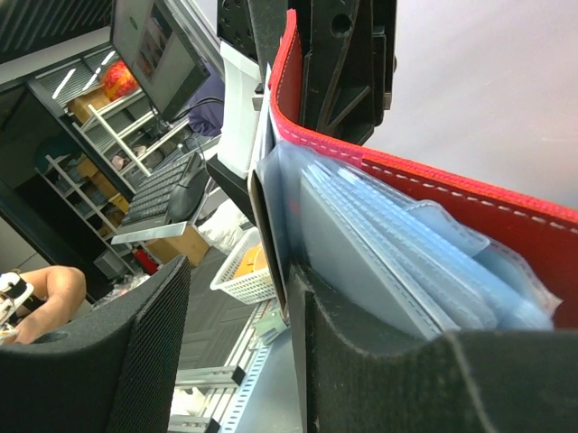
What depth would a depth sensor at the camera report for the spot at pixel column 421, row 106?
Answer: around 631 millimeters
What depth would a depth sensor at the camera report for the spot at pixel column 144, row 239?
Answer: around 659 millimeters
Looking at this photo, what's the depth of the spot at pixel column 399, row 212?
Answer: around 95 millimeters
